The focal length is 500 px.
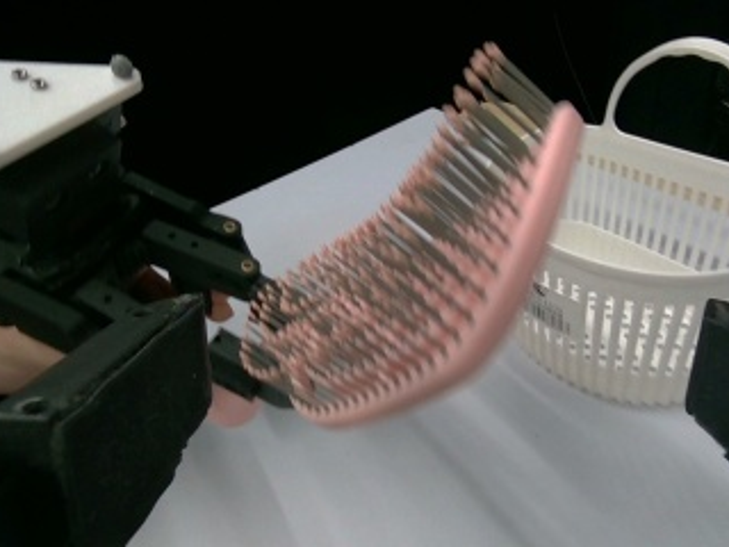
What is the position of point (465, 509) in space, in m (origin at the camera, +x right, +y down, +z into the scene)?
(0.050, 0.115, 0.239)

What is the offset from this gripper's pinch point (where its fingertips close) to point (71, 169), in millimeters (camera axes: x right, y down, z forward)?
(-111, -40, 55)

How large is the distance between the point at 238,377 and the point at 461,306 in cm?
11.2

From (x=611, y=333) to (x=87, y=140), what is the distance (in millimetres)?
228

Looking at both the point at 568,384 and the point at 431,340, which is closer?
the point at 431,340

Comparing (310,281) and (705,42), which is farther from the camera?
(705,42)

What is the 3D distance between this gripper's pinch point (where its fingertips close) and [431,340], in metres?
0.012

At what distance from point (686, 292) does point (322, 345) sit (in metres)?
0.153

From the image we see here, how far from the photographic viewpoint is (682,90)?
1.104m

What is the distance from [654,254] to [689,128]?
108.5 centimetres

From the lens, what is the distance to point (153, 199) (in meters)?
0.209

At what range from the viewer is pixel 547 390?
0.276m

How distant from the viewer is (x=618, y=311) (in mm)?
213

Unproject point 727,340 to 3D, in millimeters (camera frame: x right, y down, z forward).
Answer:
(60, 11, 77)

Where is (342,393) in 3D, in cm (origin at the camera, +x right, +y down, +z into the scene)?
(-0.5, 3.2, 13.3)

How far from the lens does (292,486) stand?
10.66 inches

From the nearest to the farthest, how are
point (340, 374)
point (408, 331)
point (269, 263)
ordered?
point (408, 331)
point (340, 374)
point (269, 263)

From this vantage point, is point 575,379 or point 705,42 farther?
point 575,379

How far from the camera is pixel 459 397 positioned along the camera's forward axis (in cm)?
28.7

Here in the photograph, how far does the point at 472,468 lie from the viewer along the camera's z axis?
25.3 cm

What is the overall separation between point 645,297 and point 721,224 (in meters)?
0.100

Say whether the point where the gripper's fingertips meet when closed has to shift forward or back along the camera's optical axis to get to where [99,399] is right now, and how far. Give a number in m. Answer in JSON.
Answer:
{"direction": "back", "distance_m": 0.050}

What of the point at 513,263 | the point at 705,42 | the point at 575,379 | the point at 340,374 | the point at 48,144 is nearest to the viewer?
the point at 513,263

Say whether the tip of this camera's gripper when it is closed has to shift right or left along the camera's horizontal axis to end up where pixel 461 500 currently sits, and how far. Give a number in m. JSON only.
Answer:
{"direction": "right", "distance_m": 0.032}

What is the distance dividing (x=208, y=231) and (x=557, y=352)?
0.616 feet

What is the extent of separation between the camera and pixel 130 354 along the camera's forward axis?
2.74 inches

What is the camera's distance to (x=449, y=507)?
24.1 cm
